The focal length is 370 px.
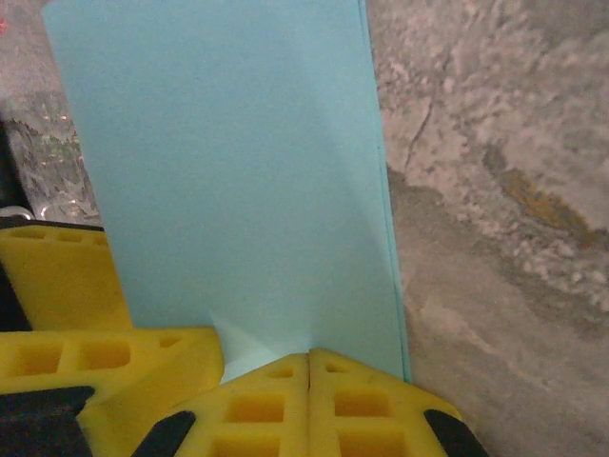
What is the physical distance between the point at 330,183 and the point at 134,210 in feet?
0.196

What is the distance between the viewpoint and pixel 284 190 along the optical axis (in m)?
0.079

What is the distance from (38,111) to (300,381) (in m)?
0.248

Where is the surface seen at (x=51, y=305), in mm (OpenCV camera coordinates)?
(-88, 26, 128)

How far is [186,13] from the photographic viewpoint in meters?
0.079

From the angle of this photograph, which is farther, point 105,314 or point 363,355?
point 105,314

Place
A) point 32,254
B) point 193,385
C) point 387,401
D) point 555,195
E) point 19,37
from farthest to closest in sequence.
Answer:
1. point 19,37
2. point 32,254
3. point 193,385
4. point 387,401
5. point 555,195

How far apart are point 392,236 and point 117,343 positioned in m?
0.066

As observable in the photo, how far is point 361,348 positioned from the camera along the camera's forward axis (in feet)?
0.260

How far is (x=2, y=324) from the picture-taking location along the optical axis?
0.122 m

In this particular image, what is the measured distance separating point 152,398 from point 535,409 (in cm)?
7.0

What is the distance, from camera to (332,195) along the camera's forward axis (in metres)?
0.072

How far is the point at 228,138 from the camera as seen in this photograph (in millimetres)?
82

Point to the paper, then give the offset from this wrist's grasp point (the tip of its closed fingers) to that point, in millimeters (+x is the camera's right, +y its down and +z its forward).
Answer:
(228,180), offset (-19, -47, -8)

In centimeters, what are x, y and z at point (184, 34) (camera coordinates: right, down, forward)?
(-2.7, -4.2, 8.0)

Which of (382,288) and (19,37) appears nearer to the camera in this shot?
(382,288)

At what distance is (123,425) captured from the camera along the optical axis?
0.069 m

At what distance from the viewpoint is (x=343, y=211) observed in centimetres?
7.2
